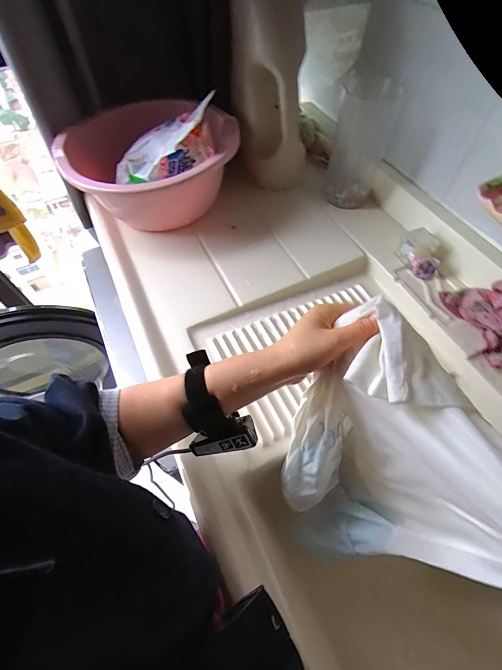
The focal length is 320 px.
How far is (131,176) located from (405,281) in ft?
1.76

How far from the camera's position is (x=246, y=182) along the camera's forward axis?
68.7cm

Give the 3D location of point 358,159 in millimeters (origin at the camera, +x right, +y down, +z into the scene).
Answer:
(212, -345, 634)

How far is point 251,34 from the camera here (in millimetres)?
530

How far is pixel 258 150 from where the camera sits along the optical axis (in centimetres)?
65.9

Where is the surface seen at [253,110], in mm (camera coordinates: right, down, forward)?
(4, -429, 619)

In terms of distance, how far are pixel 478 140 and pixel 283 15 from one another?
1.182ft

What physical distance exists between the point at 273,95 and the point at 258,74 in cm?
4.0

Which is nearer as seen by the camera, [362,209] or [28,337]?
[362,209]

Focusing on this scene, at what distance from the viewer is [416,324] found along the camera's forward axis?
55.1cm

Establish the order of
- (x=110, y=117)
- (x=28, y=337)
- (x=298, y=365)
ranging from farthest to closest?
(x=28, y=337)
(x=110, y=117)
(x=298, y=365)

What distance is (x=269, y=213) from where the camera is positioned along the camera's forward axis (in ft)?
2.25

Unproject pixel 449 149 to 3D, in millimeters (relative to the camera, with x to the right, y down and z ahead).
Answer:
(334, -310, 542)

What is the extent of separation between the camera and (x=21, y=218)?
0.74m

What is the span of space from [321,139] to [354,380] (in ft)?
2.38

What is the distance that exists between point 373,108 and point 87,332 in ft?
2.72

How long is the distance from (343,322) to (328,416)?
113 millimetres

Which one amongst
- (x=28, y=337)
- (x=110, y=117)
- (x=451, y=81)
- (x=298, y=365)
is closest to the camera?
(x=298, y=365)

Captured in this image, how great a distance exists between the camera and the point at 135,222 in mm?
636

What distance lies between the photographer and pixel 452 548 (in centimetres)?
28.9

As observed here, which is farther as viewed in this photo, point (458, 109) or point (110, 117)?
point (110, 117)

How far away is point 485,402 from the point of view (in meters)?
0.51

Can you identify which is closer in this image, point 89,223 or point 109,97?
point 89,223
